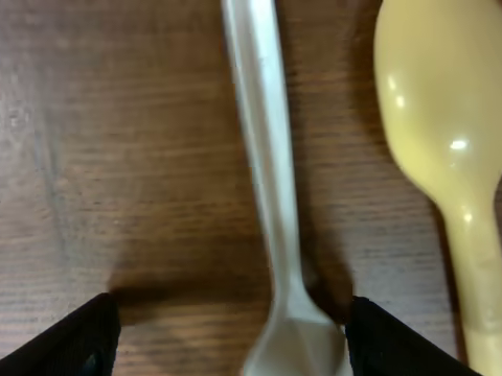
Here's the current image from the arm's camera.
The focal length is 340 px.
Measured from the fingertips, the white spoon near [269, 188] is 0.037 m away.
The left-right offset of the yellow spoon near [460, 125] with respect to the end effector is 0.051 m to the right.
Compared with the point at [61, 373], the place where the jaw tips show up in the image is higher.
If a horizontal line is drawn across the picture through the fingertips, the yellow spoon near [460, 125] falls above it.
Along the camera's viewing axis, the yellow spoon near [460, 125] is 0.075 m out.
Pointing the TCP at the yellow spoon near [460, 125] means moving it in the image up.
